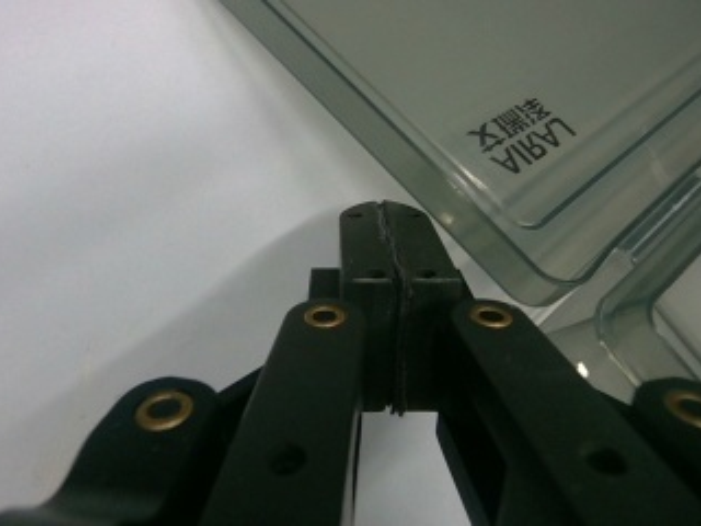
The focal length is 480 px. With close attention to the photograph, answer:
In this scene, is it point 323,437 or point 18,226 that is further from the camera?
point 18,226

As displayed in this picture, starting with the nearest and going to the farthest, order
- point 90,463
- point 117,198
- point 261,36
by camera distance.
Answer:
point 90,463
point 117,198
point 261,36

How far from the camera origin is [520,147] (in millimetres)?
124

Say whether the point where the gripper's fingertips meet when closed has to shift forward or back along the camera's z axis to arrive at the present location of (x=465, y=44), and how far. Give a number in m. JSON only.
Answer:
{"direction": "forward", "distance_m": 0.034}

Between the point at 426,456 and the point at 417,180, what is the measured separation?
0.062 metres

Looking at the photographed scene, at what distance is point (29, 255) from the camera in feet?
0.311

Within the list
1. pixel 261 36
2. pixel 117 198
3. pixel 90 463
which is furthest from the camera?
pixel 261 36

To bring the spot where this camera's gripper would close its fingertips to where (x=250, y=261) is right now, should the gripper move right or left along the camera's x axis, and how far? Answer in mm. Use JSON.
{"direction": "left", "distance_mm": 31}

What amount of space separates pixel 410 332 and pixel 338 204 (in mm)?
46

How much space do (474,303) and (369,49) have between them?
0.089 meters

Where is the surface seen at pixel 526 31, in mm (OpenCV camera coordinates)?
(58, -76, 155)

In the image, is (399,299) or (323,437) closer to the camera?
(323,437)

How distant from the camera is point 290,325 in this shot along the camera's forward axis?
0.074 metres

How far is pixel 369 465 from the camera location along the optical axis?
3.88 inches

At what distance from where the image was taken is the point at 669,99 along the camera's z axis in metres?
0.160

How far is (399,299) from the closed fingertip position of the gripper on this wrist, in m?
0.028

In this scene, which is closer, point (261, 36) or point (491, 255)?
point (491, 255)

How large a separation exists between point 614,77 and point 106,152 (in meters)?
0.155

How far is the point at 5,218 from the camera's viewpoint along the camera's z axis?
96 mm

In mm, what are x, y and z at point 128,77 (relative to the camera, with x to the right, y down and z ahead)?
(-54, -45, 115)

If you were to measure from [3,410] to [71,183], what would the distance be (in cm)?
4.7

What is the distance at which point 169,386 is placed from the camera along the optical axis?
64 mm

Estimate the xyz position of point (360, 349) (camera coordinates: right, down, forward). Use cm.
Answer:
(0.1, 1.3, 6.9)

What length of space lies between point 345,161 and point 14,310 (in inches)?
3.14

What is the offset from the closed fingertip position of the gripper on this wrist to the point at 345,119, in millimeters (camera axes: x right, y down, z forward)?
(-10, -40, 15)

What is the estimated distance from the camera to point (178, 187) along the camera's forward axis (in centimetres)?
10.8

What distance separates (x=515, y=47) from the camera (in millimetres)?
151
